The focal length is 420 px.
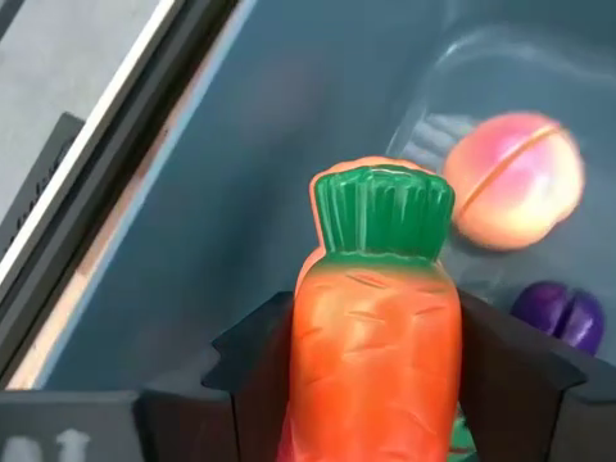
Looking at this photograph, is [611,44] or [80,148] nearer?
[611,44]

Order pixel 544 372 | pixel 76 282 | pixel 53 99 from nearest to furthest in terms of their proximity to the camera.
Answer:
pixel 544 372
pixel 76 282
pixel 53 99

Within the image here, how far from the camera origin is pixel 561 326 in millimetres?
147

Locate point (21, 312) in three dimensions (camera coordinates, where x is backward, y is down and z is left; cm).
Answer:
(-22.4, 4.3, 15.1)

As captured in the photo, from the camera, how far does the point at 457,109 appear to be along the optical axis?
0.20m

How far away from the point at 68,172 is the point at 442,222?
0.751 ft

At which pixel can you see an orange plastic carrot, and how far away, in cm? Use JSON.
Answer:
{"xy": [371, 340], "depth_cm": 8.1}

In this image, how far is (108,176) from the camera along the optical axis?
24.1cm

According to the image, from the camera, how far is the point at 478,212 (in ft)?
0.51

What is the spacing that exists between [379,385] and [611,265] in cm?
15.4

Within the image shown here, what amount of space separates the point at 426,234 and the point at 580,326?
0.317 ft

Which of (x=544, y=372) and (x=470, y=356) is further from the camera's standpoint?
(x=470, y=356)

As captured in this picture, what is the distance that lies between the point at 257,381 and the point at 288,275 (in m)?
0.10

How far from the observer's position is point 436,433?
0.08 metres

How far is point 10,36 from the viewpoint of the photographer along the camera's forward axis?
1.44m

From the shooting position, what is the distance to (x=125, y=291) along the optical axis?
111 millimetres

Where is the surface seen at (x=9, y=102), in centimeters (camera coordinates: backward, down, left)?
(-139.7, -42.2, 97.5)

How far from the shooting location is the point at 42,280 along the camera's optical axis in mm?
230
